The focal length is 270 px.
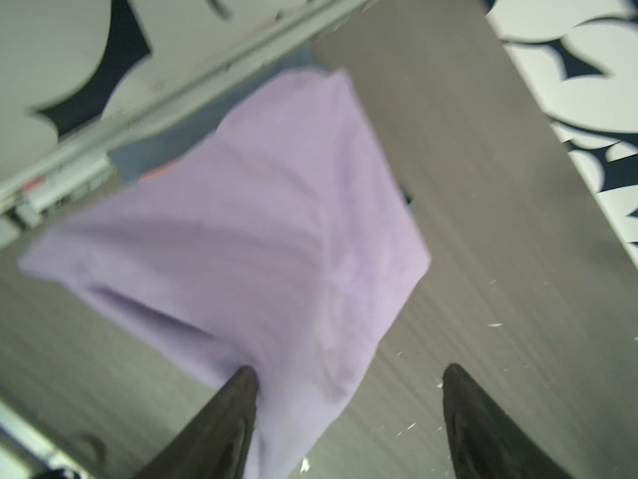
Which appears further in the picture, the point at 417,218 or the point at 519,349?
the point at 519,349

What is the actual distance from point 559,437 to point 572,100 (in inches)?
20.19

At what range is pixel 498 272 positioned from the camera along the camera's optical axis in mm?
370

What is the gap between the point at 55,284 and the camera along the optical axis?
246 mm

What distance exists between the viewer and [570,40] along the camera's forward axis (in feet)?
1.20

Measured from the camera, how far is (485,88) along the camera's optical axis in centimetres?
38.9

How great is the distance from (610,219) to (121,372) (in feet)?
2.49

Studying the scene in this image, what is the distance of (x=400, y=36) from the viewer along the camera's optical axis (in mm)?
355

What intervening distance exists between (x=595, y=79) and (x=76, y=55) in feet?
2.17

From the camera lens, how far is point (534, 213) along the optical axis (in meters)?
0.40

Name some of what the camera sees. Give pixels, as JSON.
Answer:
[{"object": "lavender t-shirt", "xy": [265, 232]}]

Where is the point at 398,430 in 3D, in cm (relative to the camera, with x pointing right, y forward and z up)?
(9.6, 31.5, -21.1)

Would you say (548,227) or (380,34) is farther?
(548,227)

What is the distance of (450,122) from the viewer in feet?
1.21

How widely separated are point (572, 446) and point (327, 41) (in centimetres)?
65.5

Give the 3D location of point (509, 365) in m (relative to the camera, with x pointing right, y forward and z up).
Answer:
(0.274, 0.362, -0.169)

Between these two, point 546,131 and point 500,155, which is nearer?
point 500,155

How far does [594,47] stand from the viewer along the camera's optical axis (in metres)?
0.35
